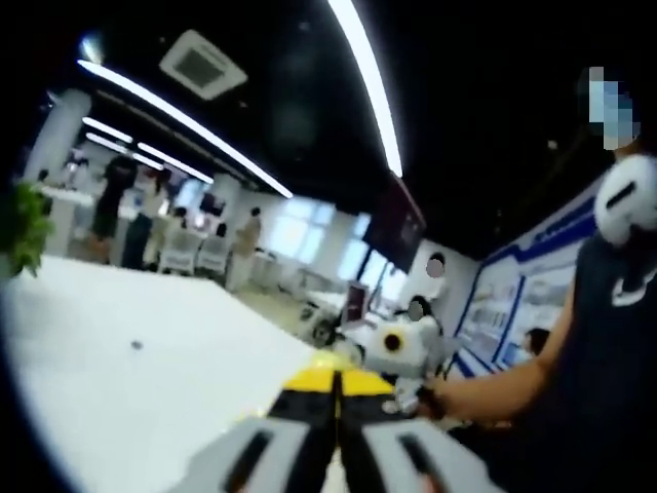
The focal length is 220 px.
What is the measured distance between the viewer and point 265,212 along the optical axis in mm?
5327

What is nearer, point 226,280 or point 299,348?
point 299,348

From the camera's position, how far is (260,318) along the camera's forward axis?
98.9 centimetres

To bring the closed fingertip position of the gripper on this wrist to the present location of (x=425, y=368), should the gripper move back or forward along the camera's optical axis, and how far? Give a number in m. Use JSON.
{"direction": "forward", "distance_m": 0.096}

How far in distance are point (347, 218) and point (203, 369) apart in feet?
15.121

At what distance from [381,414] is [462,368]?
128.42 inches

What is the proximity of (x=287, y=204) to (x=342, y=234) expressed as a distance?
1.677 metres

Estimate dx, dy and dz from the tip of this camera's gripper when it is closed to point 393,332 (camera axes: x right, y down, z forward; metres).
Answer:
(0.068, 0.026, 0.114)

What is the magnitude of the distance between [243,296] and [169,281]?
2.767m

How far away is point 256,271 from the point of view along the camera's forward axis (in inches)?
172.08

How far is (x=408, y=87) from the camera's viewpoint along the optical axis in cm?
144.9

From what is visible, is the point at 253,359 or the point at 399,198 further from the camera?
the point at 399,198

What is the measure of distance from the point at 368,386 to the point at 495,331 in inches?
110.86

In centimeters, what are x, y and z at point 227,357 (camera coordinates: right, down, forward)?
(-33.2, 27.4, 54.5)

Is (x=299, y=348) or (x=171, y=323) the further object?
(x=299, y=348)

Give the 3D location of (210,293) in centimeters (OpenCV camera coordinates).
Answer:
(-66.7, 13.9, 98.6)

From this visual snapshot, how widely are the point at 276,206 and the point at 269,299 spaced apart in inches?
101.30

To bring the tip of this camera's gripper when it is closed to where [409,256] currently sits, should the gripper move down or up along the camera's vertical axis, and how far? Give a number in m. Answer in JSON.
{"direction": "up", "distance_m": 0.112}

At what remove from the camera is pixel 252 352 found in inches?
25.54

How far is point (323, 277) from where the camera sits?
453.2 cm

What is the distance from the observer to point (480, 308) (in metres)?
2.850

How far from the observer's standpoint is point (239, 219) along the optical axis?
5.464 metres

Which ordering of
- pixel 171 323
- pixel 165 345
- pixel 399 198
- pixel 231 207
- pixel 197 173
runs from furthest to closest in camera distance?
pixel 231 207 → pixel 197 173 → pixel 399 198 → pixel 171 323 → pixel 165 345

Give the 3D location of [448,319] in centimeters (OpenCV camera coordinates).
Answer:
(220.3, 106.5, 382.8)

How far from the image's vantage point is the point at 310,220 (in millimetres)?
5000

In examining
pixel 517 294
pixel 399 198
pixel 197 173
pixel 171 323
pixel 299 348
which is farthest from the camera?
pixel 197 173

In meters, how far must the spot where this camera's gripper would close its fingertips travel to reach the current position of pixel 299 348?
0.794
